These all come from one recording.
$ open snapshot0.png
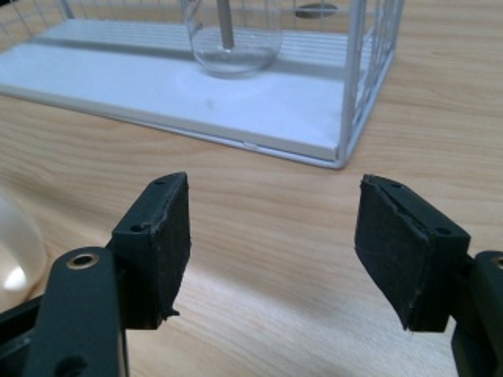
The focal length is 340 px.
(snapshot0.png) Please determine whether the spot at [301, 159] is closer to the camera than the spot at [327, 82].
yes
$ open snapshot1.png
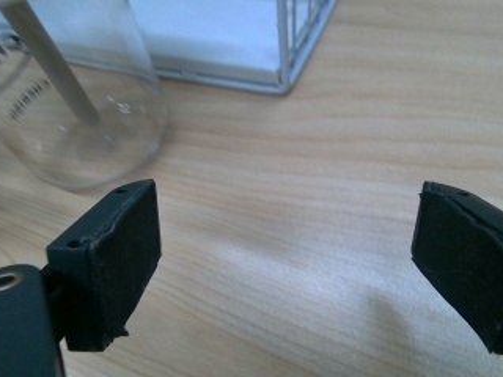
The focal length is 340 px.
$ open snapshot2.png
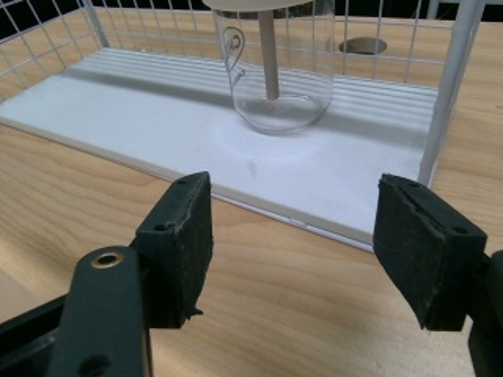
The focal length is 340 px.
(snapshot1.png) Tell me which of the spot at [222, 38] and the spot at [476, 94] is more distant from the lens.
the spot at [222, 38]
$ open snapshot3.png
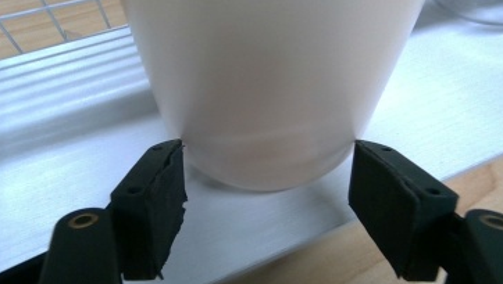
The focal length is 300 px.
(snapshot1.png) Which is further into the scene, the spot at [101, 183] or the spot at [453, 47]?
the spot at [453, 47]
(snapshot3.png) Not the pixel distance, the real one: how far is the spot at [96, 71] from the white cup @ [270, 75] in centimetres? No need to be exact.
13cm
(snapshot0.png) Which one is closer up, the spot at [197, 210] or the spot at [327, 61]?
the spot at [197, 210]
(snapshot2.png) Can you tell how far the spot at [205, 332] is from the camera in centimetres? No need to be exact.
16cm
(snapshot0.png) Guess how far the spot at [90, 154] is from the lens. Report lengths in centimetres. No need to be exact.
24cm
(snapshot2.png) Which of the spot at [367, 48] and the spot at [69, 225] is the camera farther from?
the spot at [367, 48]
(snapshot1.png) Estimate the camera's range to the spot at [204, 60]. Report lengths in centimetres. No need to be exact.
19cm
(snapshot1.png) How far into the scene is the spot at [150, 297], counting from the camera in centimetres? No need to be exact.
13cm
